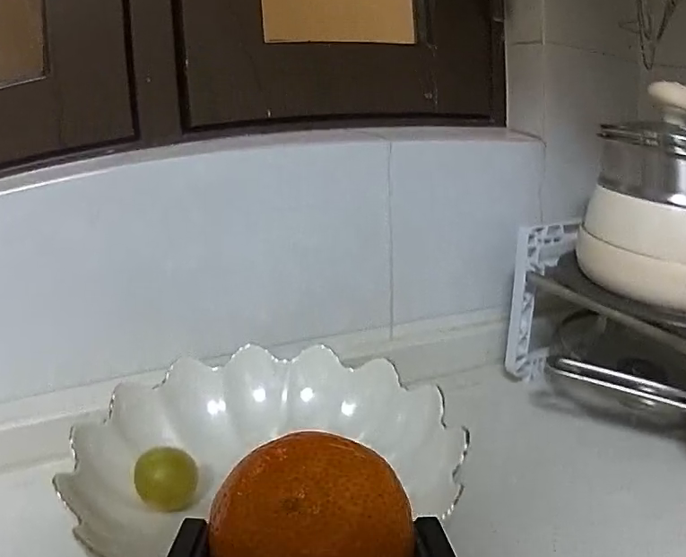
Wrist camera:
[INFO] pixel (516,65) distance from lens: 23in
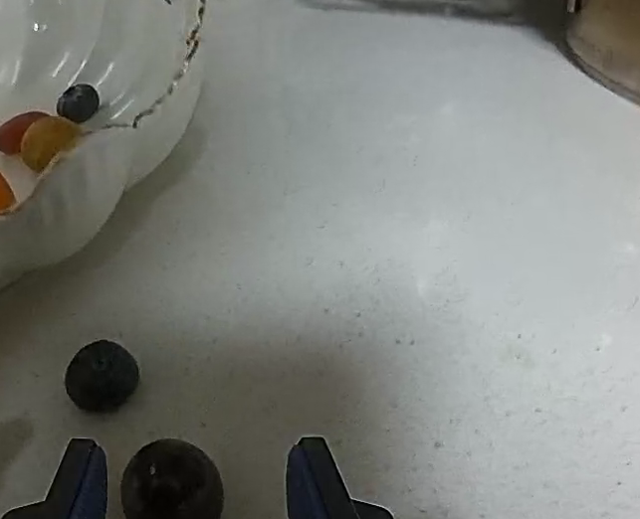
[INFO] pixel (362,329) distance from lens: 8in
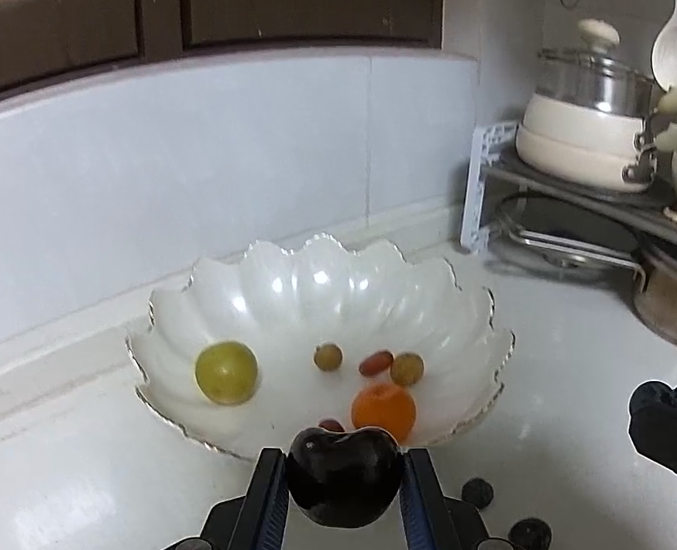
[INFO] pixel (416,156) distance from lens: 22in
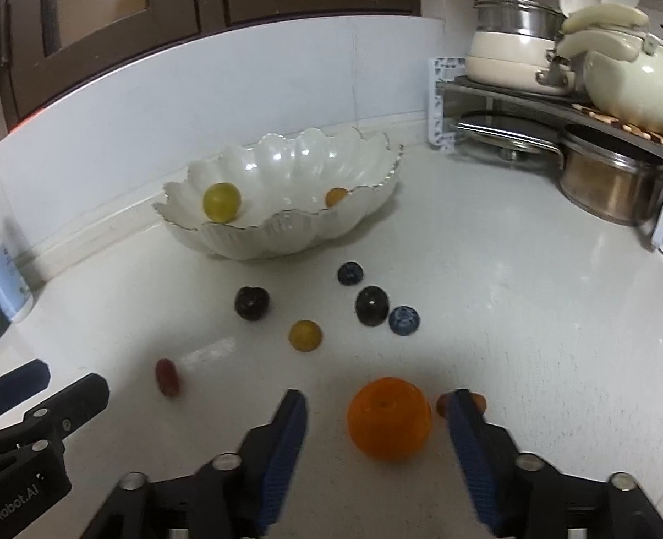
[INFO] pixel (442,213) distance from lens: 15in
